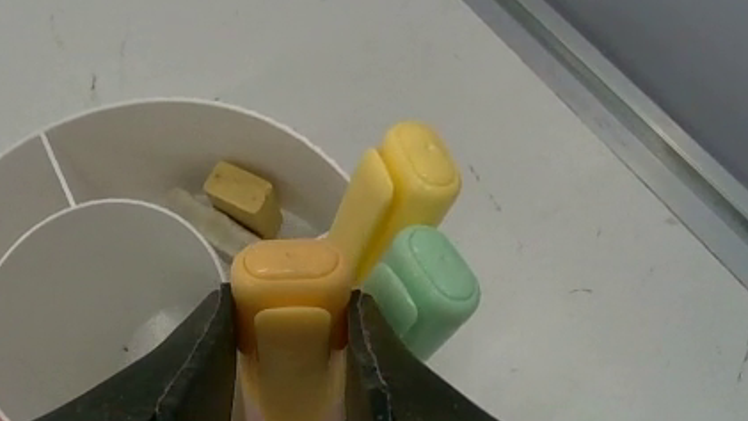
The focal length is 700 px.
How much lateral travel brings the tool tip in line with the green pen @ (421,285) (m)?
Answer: About 0.027 m to the right, I think.
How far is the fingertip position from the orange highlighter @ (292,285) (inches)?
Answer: Approximately 0.8 in.
